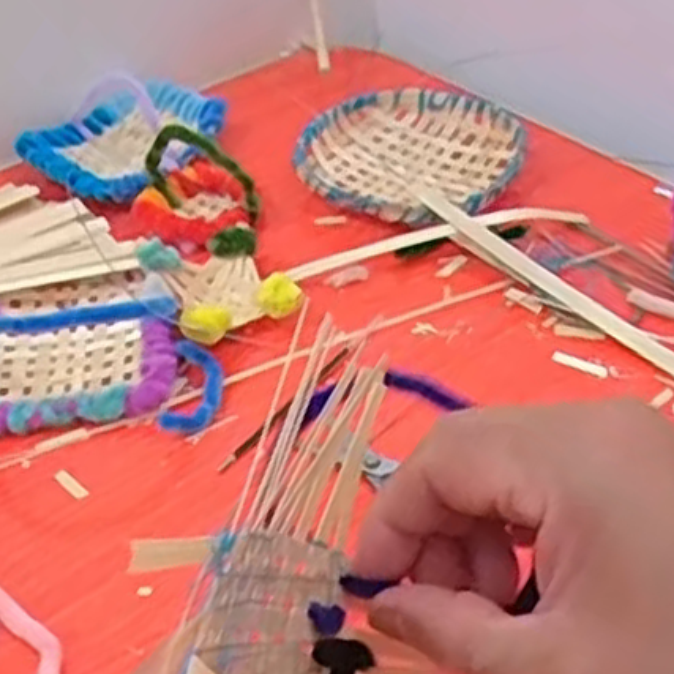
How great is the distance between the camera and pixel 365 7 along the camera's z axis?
26.62 inches

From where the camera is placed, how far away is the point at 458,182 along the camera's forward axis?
1.744 feet

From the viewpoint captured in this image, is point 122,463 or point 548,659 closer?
point 548,659

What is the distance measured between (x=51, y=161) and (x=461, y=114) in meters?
0.212

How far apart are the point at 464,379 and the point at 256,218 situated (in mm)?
145

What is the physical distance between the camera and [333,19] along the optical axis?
2.182 feet

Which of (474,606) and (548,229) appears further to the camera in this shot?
(548,229)

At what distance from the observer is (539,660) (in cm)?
23.4

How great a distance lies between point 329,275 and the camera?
1.550 ft

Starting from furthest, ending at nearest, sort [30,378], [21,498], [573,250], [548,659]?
1. [573,250]
2. [30,378]
3. [21,498]
4. [548,659]

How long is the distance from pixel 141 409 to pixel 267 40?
34.5 cm

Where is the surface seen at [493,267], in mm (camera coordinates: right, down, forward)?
(69, -30, 469)

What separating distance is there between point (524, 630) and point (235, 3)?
1.689 ft

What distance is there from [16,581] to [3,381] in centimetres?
10.3

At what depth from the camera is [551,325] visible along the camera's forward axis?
0.438 meters

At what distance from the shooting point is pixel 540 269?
0.446 metres

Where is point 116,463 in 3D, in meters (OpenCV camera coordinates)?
(-0.083, 0.048, 0.394)

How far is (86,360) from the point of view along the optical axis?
436 mm

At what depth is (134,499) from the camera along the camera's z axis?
380 millimetres

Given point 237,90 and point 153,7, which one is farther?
point 153,7

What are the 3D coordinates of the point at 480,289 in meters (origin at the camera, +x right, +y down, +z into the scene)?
(0.063, -0.020, 0.462)

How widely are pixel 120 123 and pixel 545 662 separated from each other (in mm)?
437

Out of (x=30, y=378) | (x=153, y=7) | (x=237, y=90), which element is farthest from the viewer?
(x=153, y=7)
